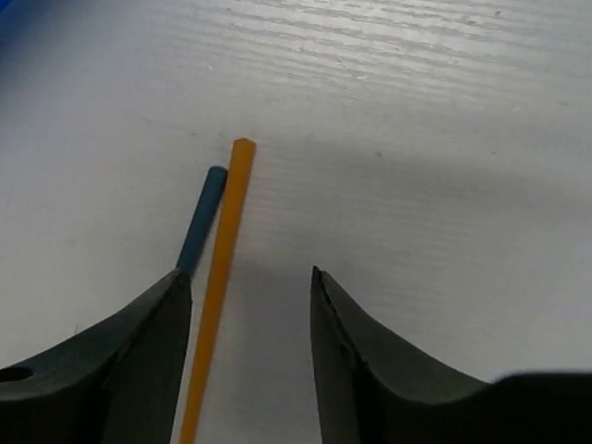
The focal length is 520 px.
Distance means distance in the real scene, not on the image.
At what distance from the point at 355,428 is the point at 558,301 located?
14.7 cm

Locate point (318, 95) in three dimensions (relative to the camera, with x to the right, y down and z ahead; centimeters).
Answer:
(0.8, -4.4, 18.1)

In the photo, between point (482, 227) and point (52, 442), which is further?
point (482, 227)

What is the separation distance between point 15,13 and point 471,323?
0.202 meters

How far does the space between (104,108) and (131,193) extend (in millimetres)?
33

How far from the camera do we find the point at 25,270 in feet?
0.675

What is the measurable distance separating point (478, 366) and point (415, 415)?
171 mm

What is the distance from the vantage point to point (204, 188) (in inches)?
7.50

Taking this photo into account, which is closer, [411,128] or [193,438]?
[411,128]

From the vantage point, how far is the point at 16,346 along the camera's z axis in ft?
0.702

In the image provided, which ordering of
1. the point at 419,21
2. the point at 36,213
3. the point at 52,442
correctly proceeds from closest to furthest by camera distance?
the point at 52,442 < the point at 419,21 < the point at 36,213

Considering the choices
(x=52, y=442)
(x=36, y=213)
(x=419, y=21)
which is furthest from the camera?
(x=36, y=213)

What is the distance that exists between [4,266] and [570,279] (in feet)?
0.712

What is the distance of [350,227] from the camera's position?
19.1 centimetres

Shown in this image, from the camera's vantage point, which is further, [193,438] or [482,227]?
[193,438]

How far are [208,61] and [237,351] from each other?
11.0cm

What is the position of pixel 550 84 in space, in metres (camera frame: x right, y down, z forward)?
(0.084, -0.045, 0.175)

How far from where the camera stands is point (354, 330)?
9.9 centimetres

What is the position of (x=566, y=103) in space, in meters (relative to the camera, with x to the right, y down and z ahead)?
(0.089, -0.039, 0.175)

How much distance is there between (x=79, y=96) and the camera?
18.8cm

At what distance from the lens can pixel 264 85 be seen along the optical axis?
18.2 centimetres

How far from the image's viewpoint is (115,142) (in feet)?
0.626

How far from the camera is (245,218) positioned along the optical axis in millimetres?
193
